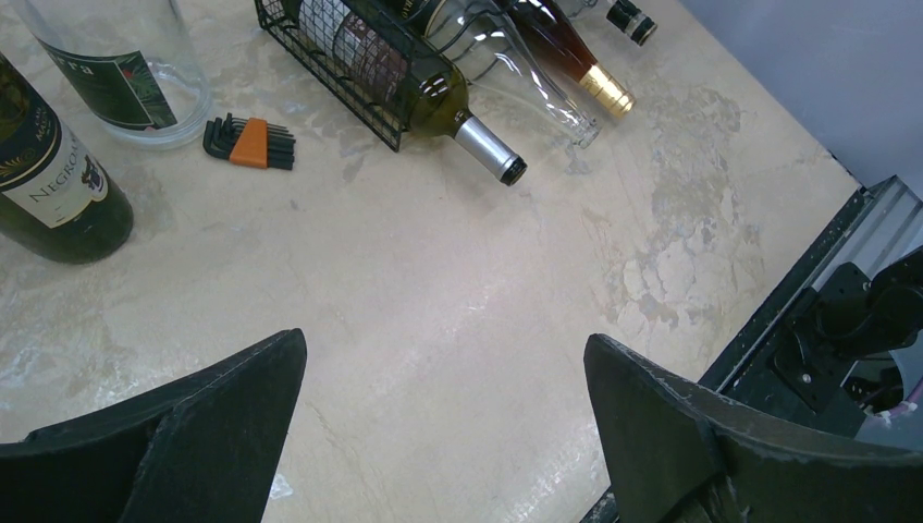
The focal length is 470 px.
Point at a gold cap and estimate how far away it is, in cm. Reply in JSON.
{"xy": [598, 82], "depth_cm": 51.8}
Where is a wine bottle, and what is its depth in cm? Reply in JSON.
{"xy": [431, 97], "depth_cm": 42.2}
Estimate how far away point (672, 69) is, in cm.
62.6
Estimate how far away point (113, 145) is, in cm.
40.5
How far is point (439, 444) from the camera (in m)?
0.385
